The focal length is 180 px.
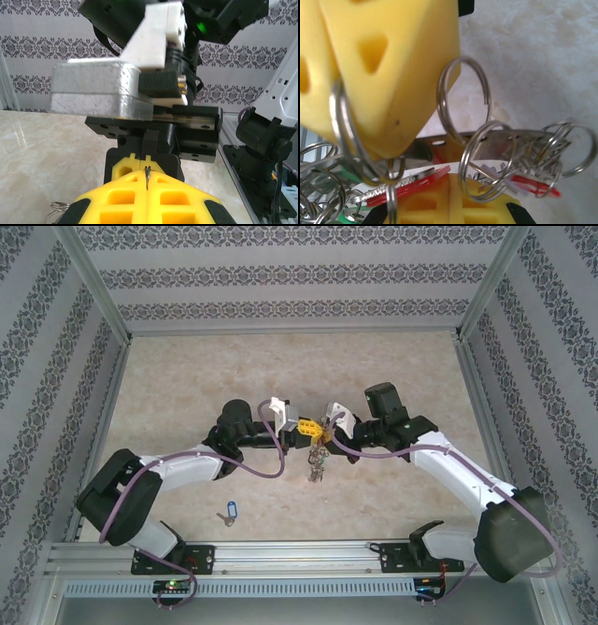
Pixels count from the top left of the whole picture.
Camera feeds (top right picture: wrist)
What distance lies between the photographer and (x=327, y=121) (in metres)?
0.027

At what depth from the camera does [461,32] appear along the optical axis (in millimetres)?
387

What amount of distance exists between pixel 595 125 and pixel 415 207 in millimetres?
290

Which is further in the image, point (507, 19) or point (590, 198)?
point (507, 19)

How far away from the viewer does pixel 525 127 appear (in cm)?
26.9

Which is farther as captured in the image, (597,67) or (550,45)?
(550,45)

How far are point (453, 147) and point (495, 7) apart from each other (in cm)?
43.1

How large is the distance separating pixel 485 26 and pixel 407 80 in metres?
0.405

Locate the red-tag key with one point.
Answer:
(416,179)

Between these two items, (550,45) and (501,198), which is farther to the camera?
(550,45)

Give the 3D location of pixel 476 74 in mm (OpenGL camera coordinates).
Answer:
(47, 67, -310)

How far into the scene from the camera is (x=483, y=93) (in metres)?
0.304

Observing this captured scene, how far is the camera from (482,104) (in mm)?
297

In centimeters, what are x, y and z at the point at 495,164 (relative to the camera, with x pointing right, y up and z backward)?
(6.3, -6.8, -24.6)

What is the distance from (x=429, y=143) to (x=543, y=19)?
41.1cm

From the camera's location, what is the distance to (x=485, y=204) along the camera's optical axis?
0.070m

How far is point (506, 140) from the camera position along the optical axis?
0.285ft

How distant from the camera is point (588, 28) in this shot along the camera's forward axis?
1.133 ft
